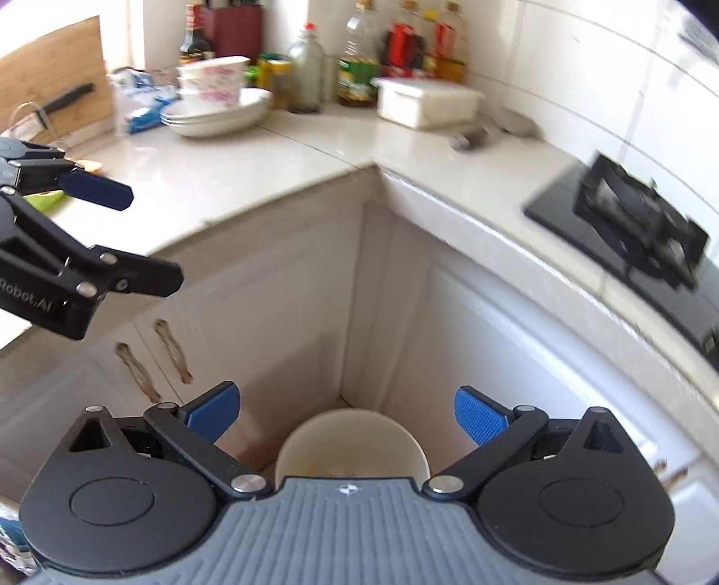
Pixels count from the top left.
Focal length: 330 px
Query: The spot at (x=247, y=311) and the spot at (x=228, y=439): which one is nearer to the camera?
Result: spot at (x=247, y=311)
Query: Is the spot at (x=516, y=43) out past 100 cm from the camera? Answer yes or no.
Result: no
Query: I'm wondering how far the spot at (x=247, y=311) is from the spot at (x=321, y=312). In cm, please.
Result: 18.3
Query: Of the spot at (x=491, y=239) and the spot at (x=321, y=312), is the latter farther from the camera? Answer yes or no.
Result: yes
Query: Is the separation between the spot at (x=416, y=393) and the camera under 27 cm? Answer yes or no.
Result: no
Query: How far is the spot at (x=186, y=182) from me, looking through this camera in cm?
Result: 32.8
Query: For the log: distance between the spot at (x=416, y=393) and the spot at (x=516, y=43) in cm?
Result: 86.0
